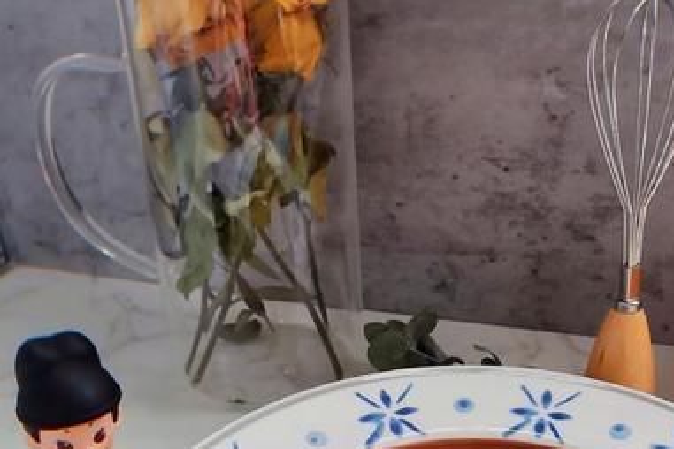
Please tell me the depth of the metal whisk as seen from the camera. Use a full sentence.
From the viewpoint of this photo, the metal whisk is 0.639 metres away.
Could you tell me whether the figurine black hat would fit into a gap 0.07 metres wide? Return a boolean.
true
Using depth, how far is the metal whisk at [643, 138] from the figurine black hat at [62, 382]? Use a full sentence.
The metal whisk at [643, 138] and the figurine black hat at [62, 382] sit about 0.269 metres from each other.
